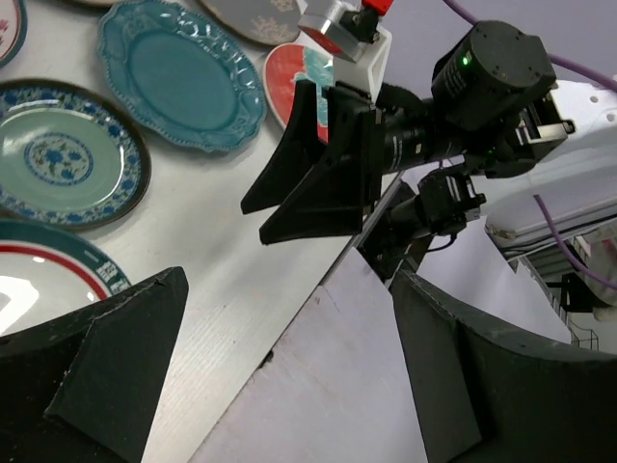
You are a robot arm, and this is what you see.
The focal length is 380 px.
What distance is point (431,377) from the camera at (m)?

Approx. 0.106 m.

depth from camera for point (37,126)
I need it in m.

Approx. 0.342 m.

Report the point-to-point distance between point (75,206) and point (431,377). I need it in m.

Approx. 0.341 m.

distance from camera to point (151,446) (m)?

Approx. 0.313 m.

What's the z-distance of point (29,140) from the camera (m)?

Approx. 0.334 m.

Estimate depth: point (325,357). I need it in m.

Approx. 0.450 m.

